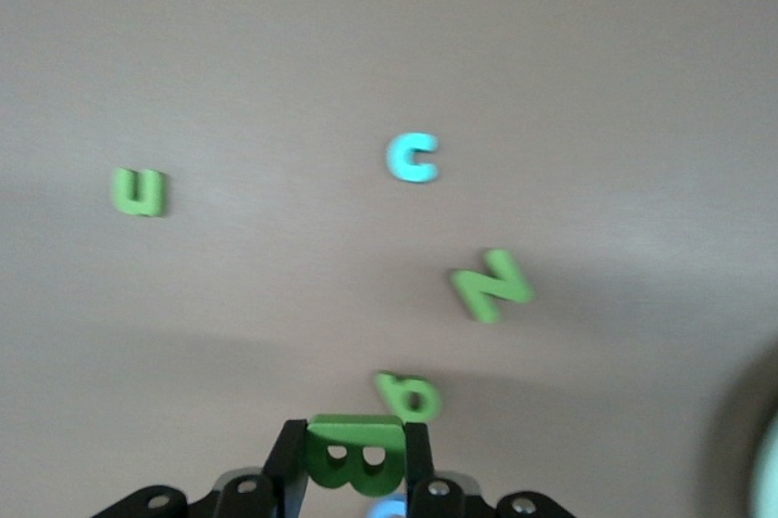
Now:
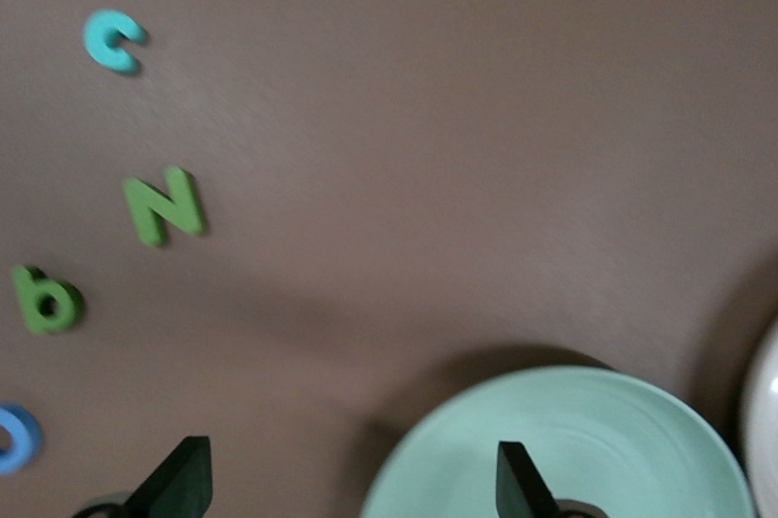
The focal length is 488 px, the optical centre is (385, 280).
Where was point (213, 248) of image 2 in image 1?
[542, 309]
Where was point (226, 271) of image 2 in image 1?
[557, 326]
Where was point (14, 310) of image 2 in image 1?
[383, 412]
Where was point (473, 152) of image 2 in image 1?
[753, 154]
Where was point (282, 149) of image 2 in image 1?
[581, 205]
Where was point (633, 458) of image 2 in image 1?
out of view
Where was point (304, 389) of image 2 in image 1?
[651, 409]
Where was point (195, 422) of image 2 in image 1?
[561, 465]
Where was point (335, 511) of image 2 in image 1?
[707, 512]
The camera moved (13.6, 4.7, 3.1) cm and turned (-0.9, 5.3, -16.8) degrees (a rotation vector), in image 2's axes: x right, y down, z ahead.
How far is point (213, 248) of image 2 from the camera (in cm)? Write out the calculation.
Match in image 1: (542, 309)
Lens distortion: small
With the camera's turn undone = (542, 309) rotated by (0.9, -5.3, 16.8) degrees = (480, 337)
Shift in x = 480 - 213 = 267 px
Pixels from centre = 480 - 385 = 95 px
Depth = (focal length * move right - pixels from centre * move ahead) / shift = (488 * 13.6 - 95 * 3.1) / 267 = (6636.8 - 294.5) / 267 = 6342.3 / 267 = 23.8 cm
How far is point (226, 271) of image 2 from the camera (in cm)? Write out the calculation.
Match in image 1: (557, 326)
Lens distortion: small
With the camera's turn undone = (557, 326) rotated by (0.9, -5.3, 16.8) degrees = (489, 357)
Shift in x = 489 - 226 = 263 px
Pixels from centre = 489 - 385 = 104 px
Depth = (focal length * move right - pixels from centre * move ahead) / shift = (488 * 13.6 - 104 * 3.1) / 263 = (6636.8 - 322.4) / 263 = 6314.4 / 263 = 24.0 cm
